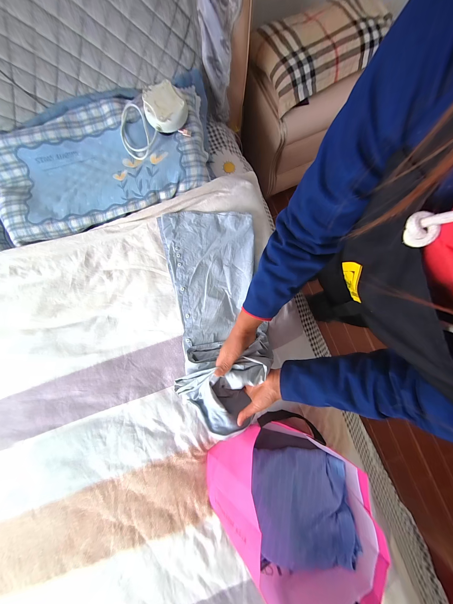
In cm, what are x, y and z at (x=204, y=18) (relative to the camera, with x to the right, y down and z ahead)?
(-6.1, -78.0, 54.9)

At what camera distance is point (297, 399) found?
363 mm

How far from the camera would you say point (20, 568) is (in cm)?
48.0

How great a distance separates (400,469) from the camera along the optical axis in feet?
4.003

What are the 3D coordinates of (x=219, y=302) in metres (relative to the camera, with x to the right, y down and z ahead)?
(-0.020, 0.003, 0.578)

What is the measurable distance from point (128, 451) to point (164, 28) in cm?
112.6

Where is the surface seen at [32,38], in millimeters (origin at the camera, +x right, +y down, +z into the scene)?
(-470, -635, 482)

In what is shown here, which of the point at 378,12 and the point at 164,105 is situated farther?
the point at 378,12

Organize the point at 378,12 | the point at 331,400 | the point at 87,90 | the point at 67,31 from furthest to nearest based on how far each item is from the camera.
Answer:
the point at 378,12
the point at 87,90
the point at 67,31
the point at 331,400

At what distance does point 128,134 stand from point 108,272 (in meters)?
0.419

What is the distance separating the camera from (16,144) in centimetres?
56.8

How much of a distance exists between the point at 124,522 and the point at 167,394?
12.15 inches

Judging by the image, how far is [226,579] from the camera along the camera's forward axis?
492 mm

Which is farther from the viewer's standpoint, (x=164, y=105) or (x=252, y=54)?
(x=252, y=54)

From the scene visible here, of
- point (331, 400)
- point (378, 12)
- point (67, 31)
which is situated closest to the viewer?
point (331, 400)

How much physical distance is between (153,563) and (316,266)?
79.9cm

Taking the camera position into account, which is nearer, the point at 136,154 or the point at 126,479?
the point at 126,479

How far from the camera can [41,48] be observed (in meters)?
0.499

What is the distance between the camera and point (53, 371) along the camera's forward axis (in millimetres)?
555

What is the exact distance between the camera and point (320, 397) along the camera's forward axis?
343 mm

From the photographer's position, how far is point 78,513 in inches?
19.74

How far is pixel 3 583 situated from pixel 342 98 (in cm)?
182.5

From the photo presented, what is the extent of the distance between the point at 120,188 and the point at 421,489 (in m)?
2.114
